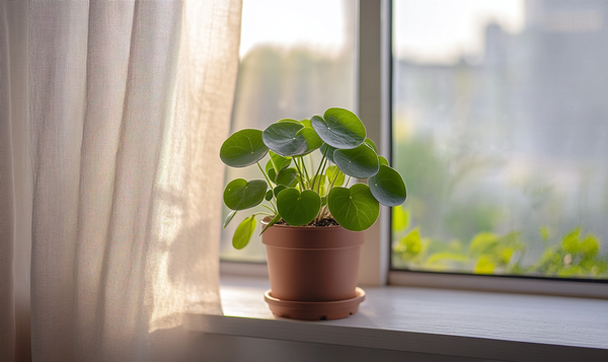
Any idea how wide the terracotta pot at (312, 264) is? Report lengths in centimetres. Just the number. 11.3
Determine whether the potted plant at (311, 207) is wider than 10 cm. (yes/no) yes
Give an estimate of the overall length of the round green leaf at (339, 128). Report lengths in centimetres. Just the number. 6.7
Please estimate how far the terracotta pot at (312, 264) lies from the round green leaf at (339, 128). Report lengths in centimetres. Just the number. 17.0
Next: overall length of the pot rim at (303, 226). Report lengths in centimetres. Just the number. 13.0
